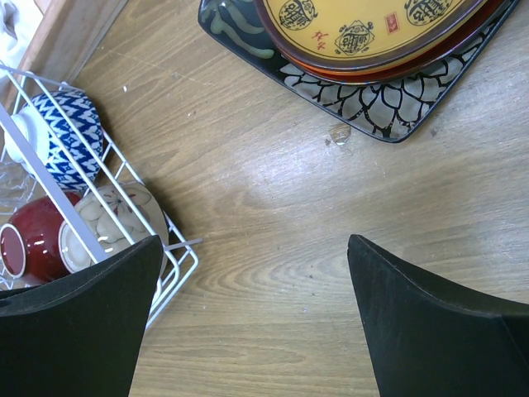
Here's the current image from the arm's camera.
The side of the gripper that the blue-white bowl at [74, 102] is on is the left.
Right now, the yellow patterned plate at [340, 36] is 13 cm from the gripper tips.
Looking down the gripper's axis, the fingertips are behind the blue-white bowl at [74, 102] by 22 cm.
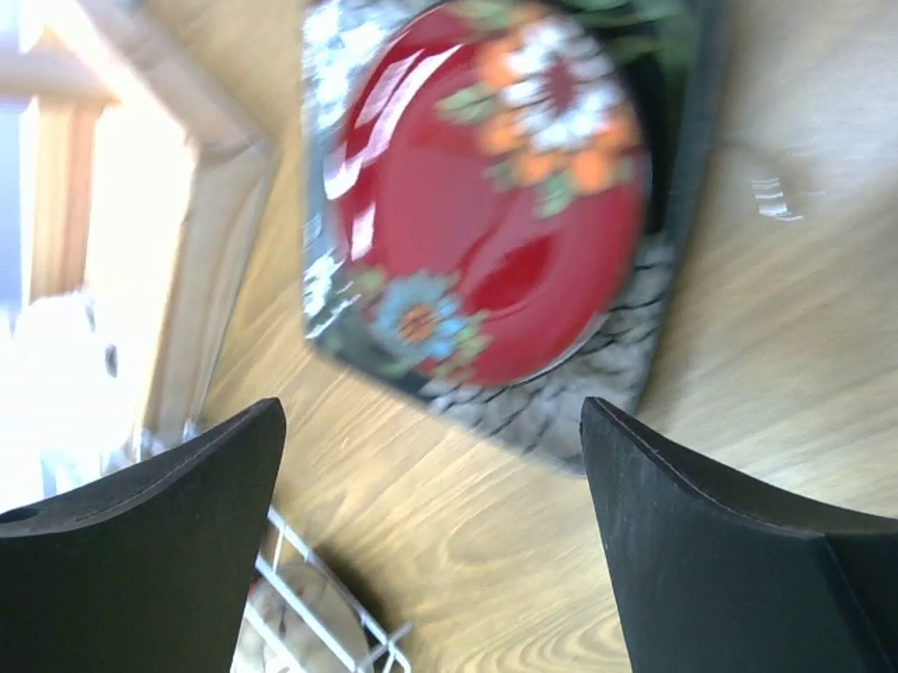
The side of the gripper that the red patterned plate at [487, 175] is on is the right.
Looking down the gripper's axis, the fingertips are behind the red patterned plate at [487, 175] by 12 cm.
